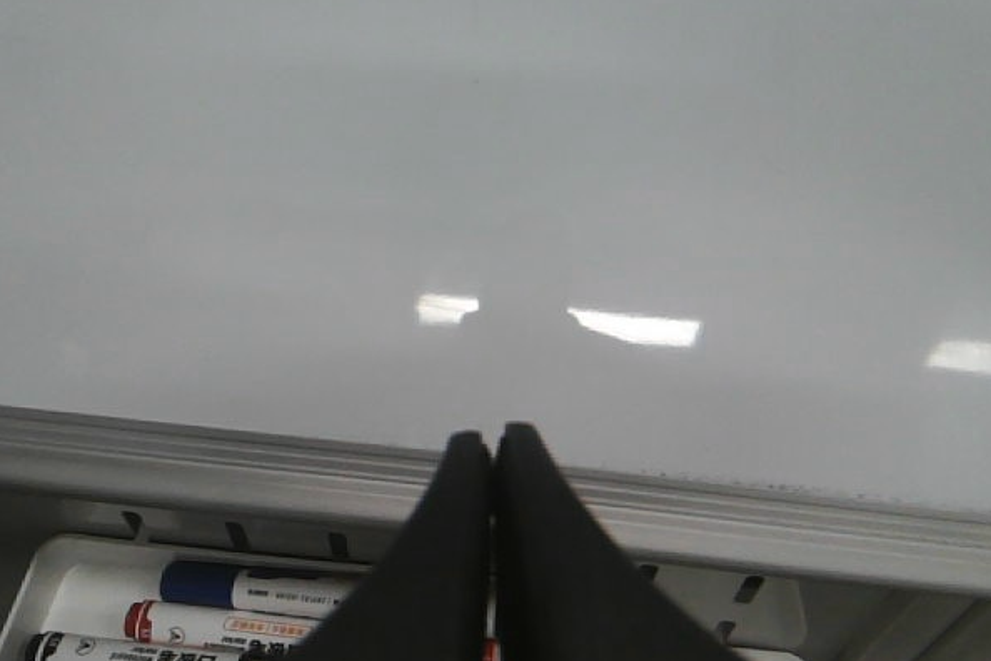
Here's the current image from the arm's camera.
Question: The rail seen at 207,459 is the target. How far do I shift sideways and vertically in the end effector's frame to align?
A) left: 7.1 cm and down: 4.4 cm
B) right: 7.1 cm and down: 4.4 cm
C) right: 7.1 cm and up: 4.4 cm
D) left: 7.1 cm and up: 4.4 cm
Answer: A

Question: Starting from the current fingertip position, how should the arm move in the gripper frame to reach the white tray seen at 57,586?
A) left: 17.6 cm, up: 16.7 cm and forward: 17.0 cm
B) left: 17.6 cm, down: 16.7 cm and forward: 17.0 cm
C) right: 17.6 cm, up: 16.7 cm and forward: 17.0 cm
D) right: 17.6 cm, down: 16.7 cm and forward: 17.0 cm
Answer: B

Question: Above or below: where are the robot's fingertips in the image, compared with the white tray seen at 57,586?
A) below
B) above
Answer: B

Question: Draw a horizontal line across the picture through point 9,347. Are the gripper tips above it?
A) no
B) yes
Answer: A

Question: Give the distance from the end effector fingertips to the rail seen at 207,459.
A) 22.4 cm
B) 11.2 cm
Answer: B

